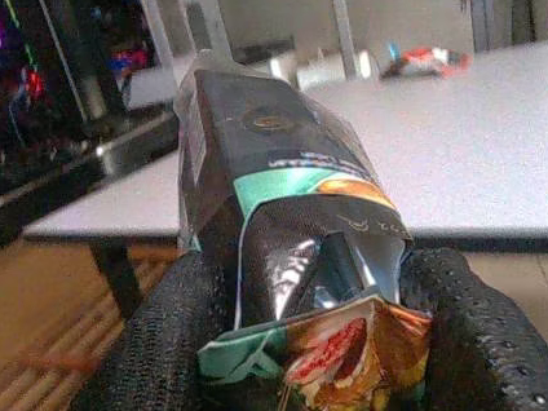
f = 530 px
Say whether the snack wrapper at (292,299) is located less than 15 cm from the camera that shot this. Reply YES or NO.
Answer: YES
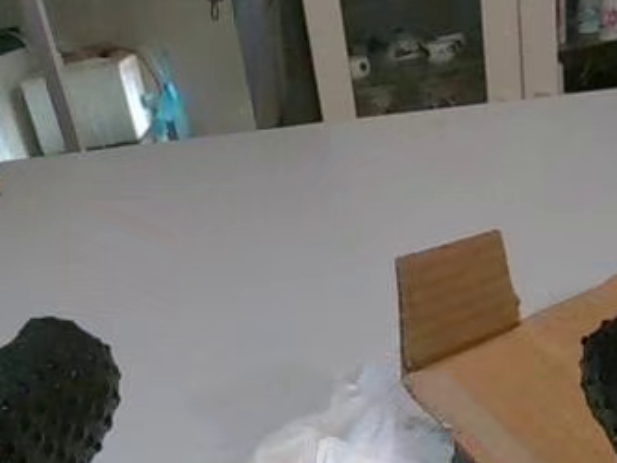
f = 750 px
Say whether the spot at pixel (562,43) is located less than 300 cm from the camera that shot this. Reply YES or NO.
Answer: YES
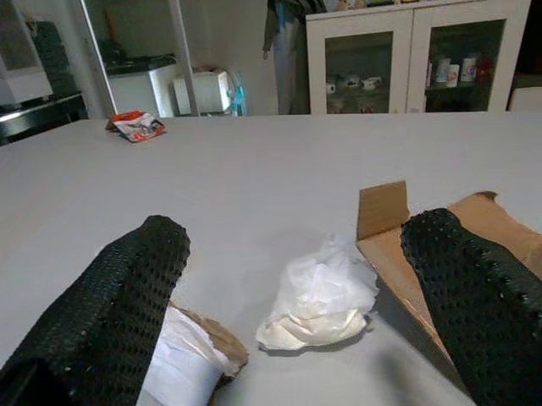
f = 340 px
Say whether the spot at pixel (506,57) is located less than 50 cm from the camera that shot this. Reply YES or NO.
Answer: NO
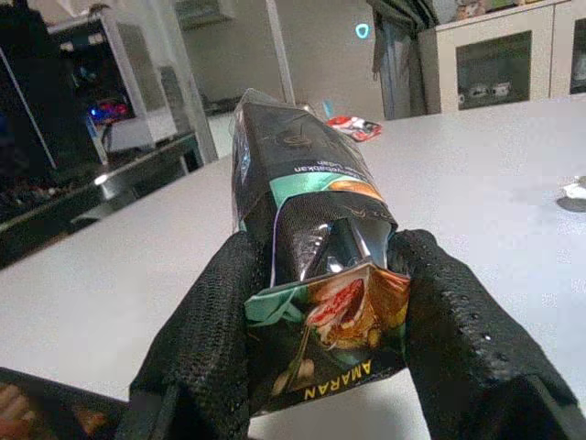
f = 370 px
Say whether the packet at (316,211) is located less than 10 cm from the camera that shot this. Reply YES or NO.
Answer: YES
